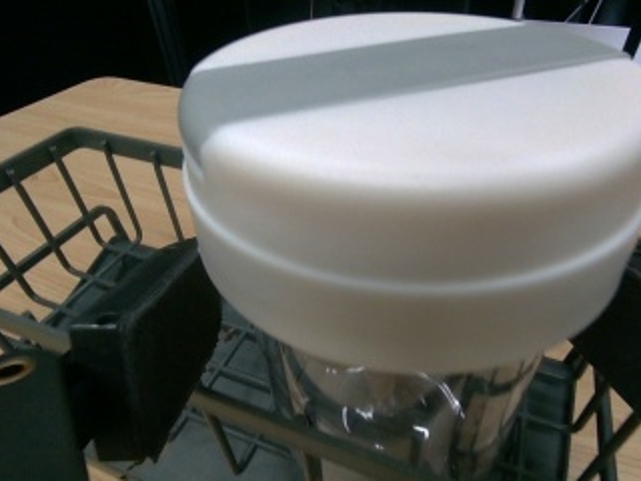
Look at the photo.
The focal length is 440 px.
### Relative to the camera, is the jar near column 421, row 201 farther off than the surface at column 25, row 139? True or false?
False.

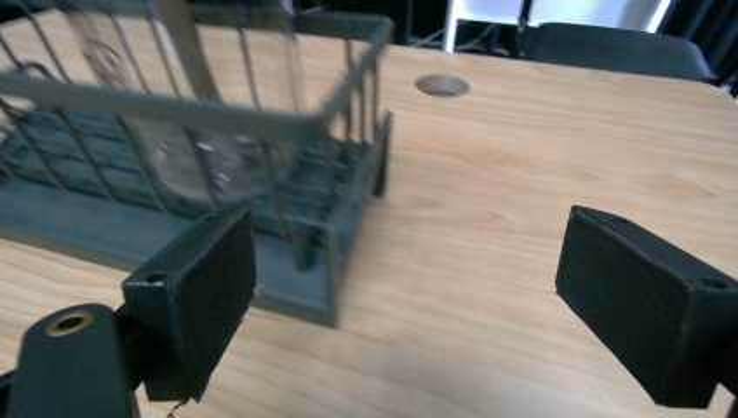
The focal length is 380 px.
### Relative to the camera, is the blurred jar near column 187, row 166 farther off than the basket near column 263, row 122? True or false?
True.

